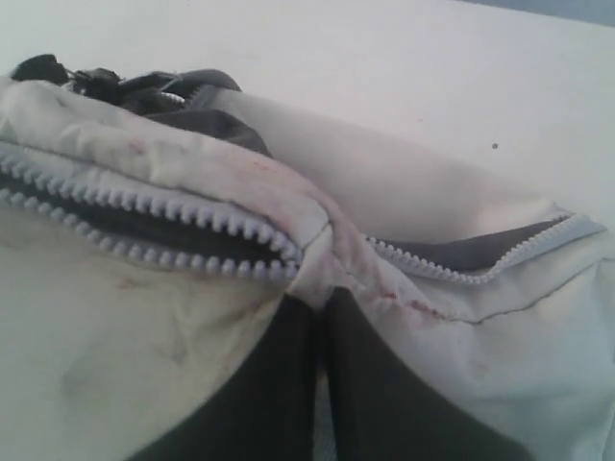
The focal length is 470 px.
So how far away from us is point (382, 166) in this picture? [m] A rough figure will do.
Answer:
about 0.28 meters
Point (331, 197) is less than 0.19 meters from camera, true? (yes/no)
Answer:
no
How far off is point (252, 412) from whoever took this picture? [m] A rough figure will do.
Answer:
about 0.07 meters
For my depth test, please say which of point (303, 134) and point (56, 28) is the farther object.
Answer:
point (56, 28)
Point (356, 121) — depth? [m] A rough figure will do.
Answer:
about 0.30 meters
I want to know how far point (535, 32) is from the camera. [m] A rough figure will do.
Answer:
about 0.30 meters
